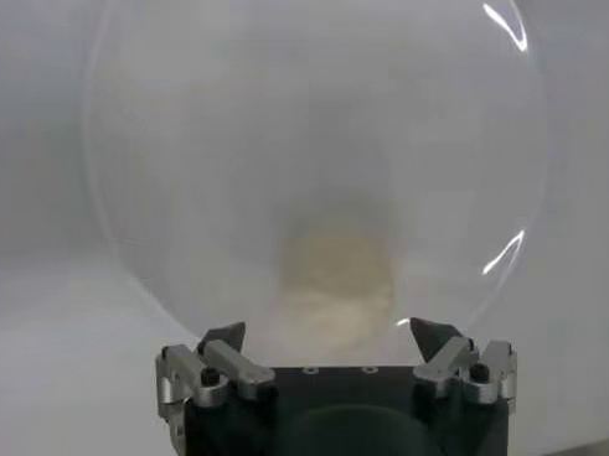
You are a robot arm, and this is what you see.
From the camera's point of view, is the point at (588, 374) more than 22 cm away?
Yes.
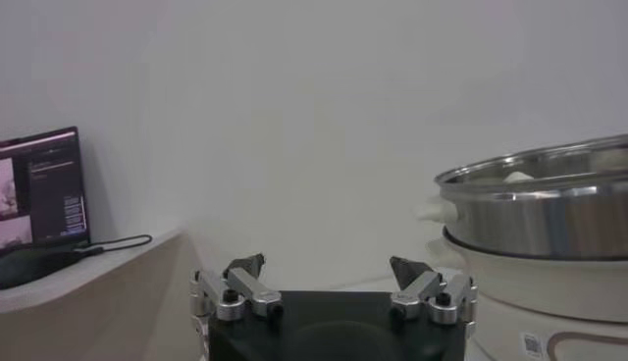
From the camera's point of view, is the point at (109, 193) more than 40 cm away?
Yes.
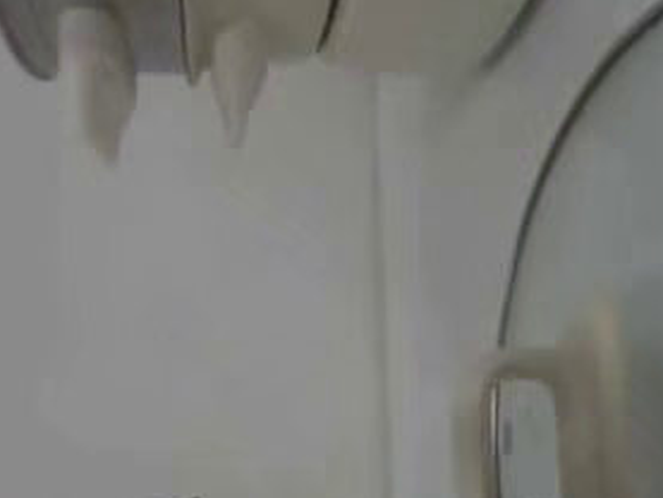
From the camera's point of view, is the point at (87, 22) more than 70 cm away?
No.
